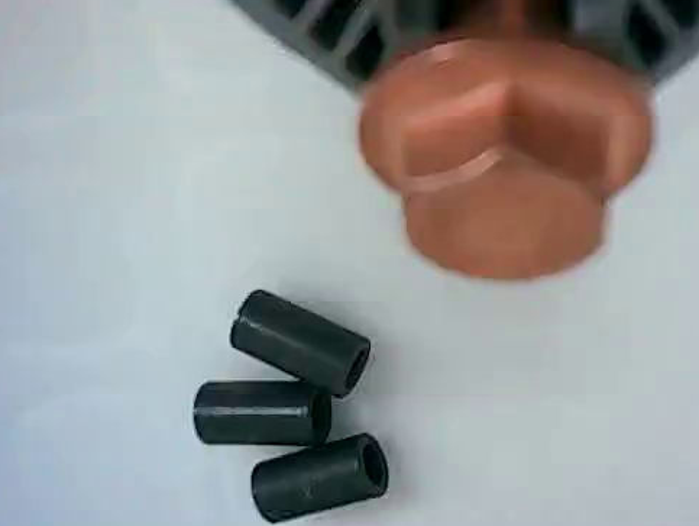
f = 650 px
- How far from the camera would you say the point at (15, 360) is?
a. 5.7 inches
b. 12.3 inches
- b
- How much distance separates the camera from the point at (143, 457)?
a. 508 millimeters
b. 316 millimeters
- b
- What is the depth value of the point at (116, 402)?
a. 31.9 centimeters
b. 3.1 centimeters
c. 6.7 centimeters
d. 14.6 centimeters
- a
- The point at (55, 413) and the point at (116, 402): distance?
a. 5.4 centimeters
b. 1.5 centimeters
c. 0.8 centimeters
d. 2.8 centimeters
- d
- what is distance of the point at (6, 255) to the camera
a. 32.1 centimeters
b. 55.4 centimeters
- a
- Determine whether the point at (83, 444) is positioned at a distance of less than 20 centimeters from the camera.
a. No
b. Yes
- a
